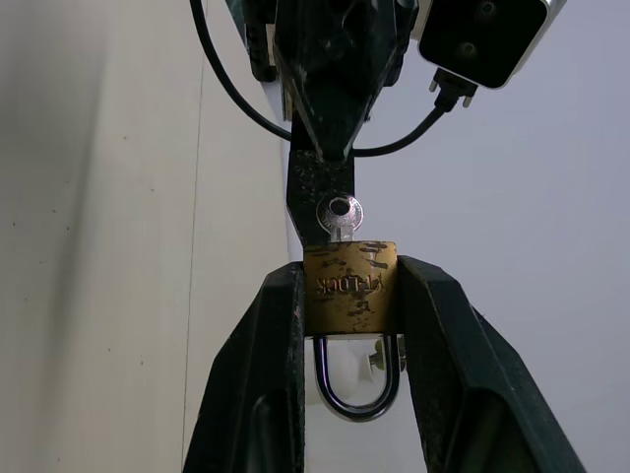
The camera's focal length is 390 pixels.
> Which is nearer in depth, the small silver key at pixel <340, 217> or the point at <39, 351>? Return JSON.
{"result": "small silver key at pixel <340, 217>"}
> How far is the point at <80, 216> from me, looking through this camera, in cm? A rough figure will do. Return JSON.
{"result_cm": 24}
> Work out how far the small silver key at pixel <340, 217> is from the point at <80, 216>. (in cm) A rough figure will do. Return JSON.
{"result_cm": 20}
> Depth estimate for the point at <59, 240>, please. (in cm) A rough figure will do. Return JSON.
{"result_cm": 22}
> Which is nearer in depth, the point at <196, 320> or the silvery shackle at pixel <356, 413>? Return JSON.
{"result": "silvery shackle at pixel <356, 413>"}
